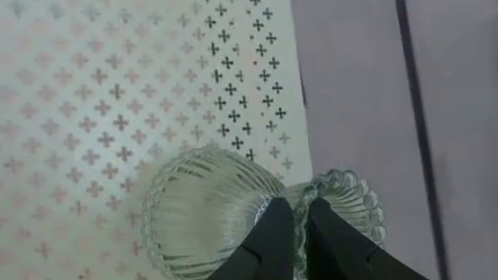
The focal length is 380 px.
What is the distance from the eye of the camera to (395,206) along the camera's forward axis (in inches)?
61.23

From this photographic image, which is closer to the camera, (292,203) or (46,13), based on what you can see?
(292,203)

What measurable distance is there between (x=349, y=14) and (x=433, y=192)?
874 mm

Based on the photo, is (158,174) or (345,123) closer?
(158,174)

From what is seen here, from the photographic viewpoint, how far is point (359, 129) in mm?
1522

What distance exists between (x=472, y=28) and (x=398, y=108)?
0.772m

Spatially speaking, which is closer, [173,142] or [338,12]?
[173,142]

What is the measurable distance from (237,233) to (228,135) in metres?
0.079

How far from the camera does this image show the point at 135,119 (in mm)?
198

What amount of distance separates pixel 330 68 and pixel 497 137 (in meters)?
1.133

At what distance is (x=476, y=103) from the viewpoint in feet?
6.258

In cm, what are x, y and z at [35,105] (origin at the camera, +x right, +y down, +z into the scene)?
(-9.8, -1.6, 17.8)

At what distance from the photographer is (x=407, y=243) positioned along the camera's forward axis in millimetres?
1557

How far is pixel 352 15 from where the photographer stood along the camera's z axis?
5.217 ft

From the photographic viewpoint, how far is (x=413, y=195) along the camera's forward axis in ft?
5.291

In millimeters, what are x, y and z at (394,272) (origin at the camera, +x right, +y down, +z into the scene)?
(24, 22, 62)

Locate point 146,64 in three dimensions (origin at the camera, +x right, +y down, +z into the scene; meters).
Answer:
(-0.054, -0.040, 0.204)

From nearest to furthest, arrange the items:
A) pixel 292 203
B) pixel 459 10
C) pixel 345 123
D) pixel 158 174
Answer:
pixel 292 203 < pixel 158 174 < pixel 345 123 < pixel 459 10

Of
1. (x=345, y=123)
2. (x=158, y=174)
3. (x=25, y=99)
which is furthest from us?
(x=345, y=123)

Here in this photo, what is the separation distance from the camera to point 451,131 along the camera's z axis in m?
1.789

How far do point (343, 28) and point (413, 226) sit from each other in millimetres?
888

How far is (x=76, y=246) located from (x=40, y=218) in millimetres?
20

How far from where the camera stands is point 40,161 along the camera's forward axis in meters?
0.176
